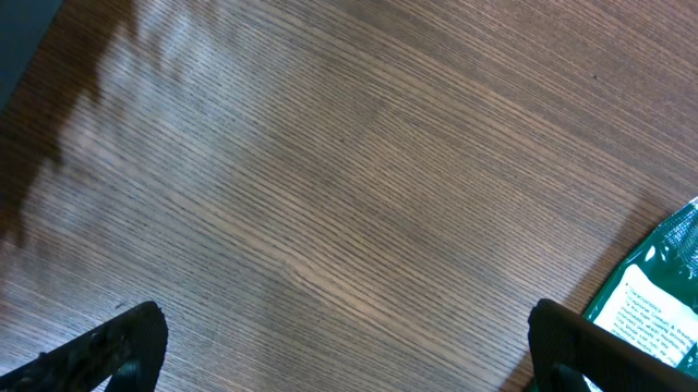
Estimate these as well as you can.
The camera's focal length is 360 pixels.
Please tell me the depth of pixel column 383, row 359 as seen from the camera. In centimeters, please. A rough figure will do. Its depth is about 18 cm.
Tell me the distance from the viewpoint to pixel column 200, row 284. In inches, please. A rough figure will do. The camera is 7 in from pixel column 200, row 284.
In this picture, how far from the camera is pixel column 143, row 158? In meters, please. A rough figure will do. Looks like 0.17 m.
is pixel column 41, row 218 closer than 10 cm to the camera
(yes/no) No.
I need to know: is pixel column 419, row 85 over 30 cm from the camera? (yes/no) No.
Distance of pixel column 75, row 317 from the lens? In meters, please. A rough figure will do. Maybe 0.17 m.
